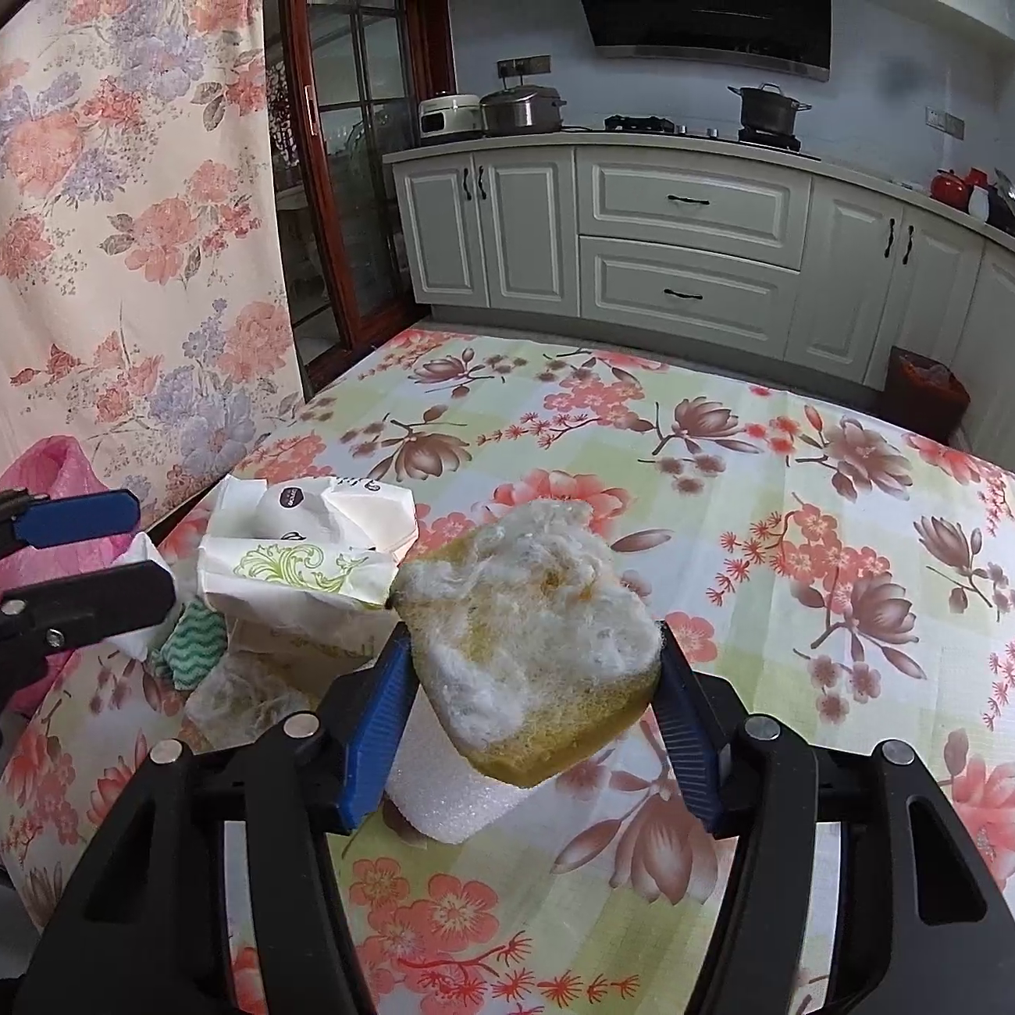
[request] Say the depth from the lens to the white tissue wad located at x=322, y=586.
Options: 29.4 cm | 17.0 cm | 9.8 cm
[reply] 17.0 cm
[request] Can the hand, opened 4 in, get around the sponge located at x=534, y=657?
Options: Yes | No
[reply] Yes
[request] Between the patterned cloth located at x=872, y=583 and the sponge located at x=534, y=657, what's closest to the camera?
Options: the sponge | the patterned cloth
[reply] the sponge
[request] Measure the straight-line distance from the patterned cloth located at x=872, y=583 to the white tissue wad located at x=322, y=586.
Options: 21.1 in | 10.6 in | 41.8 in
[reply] 10.6 in
